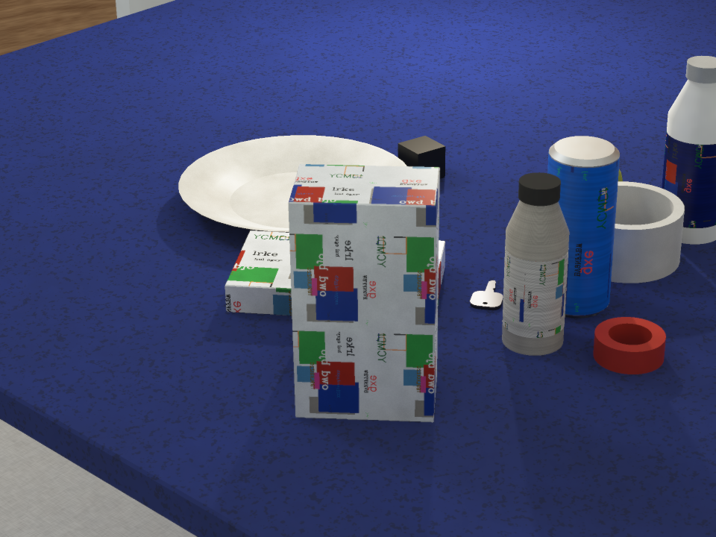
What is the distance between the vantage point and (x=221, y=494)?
103.1 centimetres

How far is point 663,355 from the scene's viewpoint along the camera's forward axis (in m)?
1.167

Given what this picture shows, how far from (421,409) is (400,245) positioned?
5.01 inches

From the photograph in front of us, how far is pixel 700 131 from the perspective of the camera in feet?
4.253

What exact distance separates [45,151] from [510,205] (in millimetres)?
457

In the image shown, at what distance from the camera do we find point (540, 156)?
151.1 centimetres

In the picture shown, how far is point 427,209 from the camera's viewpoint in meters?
1.028

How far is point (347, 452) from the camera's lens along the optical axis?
42.20 inches

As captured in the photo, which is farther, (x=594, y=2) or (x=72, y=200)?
(x=594, y=2)

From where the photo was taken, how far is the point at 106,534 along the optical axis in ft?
7.665

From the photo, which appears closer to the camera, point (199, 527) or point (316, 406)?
point (199, 527)

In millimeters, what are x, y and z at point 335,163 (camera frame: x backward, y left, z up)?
(-1478, 21, 98)

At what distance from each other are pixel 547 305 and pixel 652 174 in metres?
0.356

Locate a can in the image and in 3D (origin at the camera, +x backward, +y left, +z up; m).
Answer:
(587, 218), at (-1.188, -0.172, 0.037)

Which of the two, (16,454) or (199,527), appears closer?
(199,527)

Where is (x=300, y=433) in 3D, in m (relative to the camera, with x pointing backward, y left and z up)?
(-1.093, 0.040, -0.114)

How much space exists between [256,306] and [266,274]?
0.091ft

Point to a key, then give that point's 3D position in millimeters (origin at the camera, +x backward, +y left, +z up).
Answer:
(487, 298), at (-1255, -102, -24)

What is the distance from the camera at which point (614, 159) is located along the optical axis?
117.7cm
